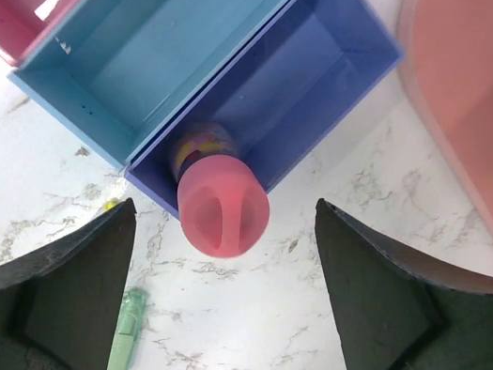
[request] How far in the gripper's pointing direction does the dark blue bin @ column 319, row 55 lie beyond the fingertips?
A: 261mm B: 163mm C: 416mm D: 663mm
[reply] B
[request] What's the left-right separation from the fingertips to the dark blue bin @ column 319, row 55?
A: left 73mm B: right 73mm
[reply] B
